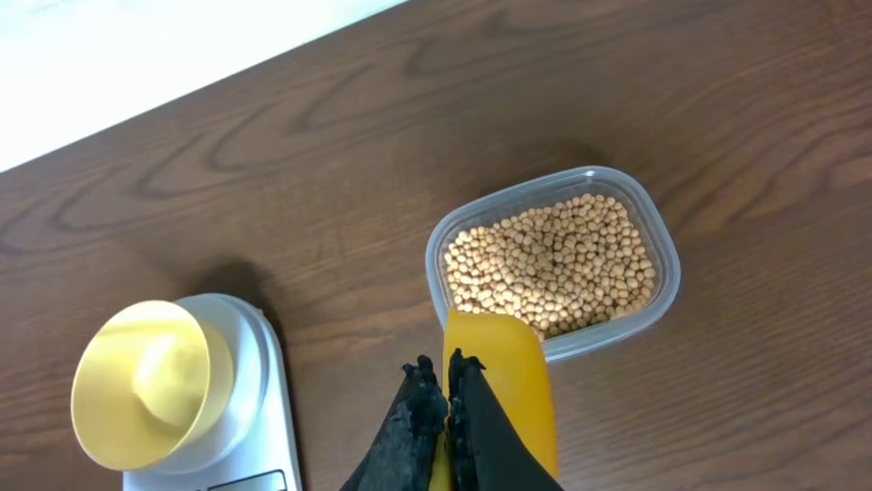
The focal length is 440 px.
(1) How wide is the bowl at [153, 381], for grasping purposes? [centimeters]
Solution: 12 centimeters
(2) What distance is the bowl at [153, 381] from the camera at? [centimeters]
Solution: 37 centimeters
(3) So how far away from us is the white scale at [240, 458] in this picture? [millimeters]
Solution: 351 millimeters
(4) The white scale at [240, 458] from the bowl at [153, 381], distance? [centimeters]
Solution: 10 centimeters
